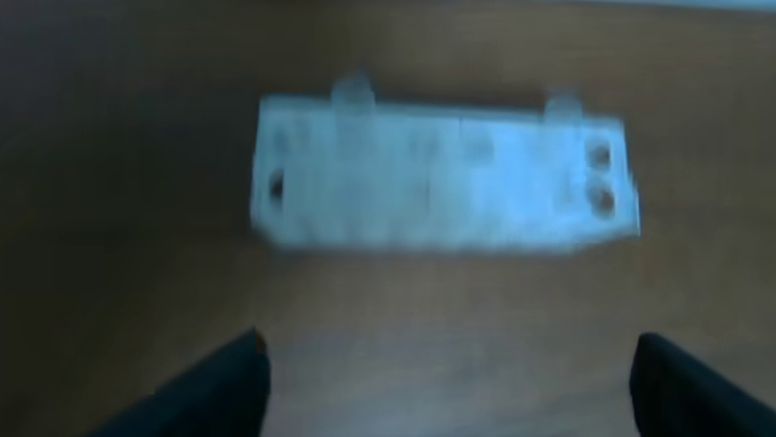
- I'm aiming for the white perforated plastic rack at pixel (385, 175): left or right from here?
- Left
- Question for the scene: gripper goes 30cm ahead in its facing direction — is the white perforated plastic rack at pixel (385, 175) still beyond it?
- No
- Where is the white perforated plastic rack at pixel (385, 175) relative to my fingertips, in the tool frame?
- 3.3cm to the left, 3.0cm down, 14.0cm forward
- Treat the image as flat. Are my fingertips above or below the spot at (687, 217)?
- Below
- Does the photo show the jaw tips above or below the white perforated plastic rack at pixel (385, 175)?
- Below
